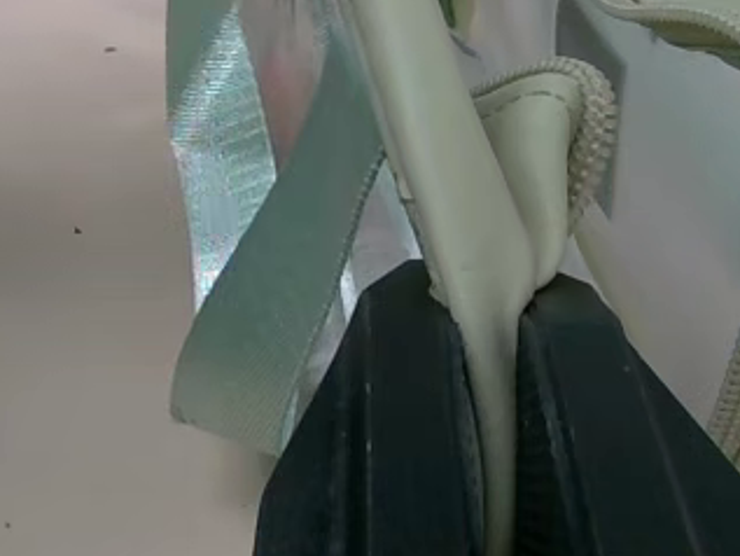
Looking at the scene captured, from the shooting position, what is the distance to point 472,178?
87 millimetres

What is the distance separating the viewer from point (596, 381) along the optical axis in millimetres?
72

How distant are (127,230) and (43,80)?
0.08m

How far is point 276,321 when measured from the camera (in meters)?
0.14

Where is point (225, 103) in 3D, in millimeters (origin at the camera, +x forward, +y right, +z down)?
(195, -30, -37)

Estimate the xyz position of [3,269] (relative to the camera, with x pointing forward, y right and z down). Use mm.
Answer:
(263, -104, -3)

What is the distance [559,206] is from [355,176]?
3.3 cm

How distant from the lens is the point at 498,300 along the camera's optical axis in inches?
3.19

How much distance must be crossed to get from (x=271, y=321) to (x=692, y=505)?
0.291 ft

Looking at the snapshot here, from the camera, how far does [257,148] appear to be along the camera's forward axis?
18.8 centimetres

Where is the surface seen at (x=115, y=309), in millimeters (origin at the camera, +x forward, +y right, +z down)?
(258, -70, 8)

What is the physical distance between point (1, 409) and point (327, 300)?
13.6cm

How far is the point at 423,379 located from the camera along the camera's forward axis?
0.234 feet

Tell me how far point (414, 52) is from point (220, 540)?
0.505ft

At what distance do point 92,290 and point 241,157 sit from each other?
0.306 ft

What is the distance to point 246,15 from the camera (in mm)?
196

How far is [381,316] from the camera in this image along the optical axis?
3.08 inches

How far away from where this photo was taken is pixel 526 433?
0.07 meters
